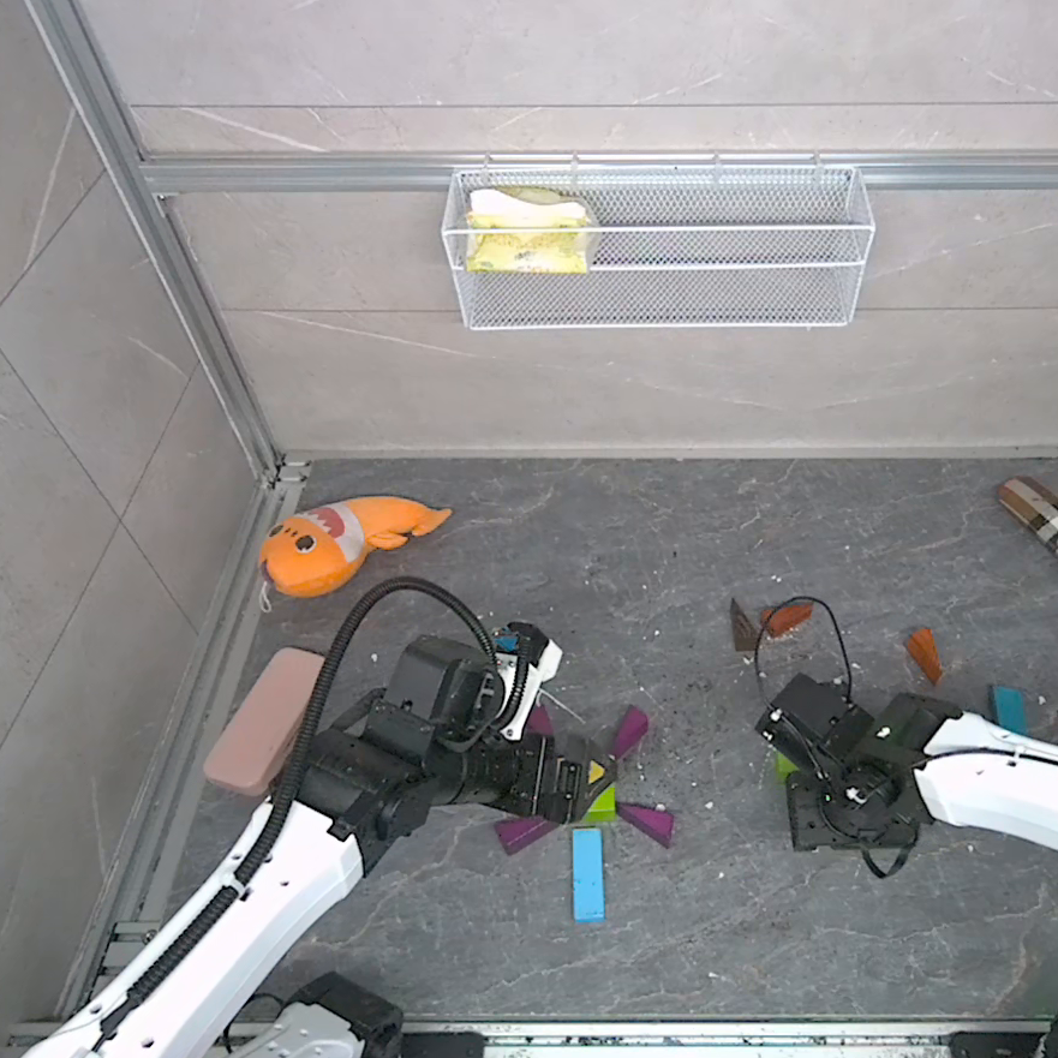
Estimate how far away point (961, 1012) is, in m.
0.789
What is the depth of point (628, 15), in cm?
82.8
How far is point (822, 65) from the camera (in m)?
0.863
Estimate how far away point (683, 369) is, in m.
1.156
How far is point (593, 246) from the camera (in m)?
0.898
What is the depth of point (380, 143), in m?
0.928
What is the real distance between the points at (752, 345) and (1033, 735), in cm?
57.1
